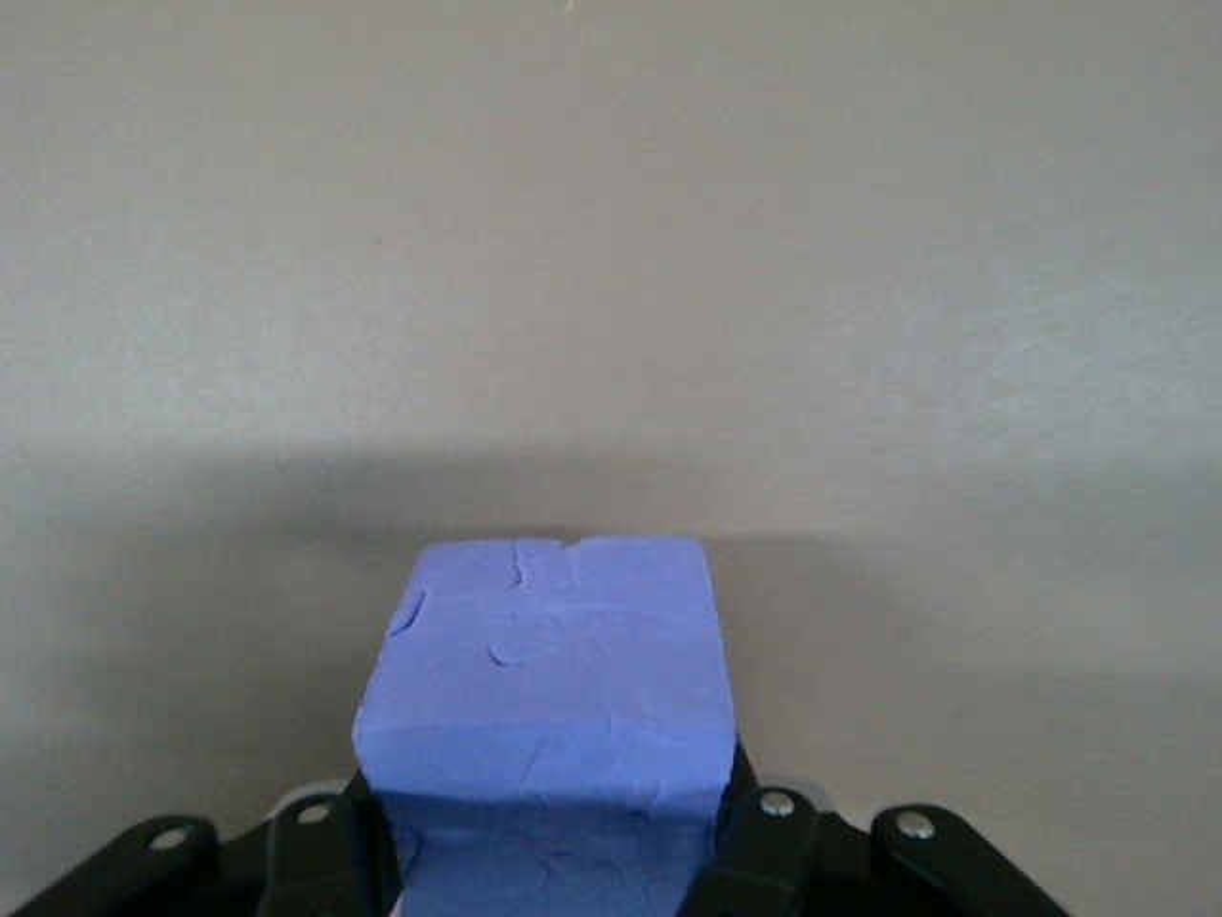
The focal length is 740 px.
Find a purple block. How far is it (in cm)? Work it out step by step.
Position in the image: (545, 730)
Opposite edges: (354, 733), (731, 723)
Span in the image = √((731 − 354)² + (733 − 723)²) = 377 px
Actual span ≈ 5.6 cm
Distance from the camera = focal length × actual span ÷ span in the image = 740 × 5.6 ÷ 377 = 11.0 cm
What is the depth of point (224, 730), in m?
0.245
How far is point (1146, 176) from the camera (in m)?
0.199
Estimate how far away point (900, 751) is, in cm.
21.5
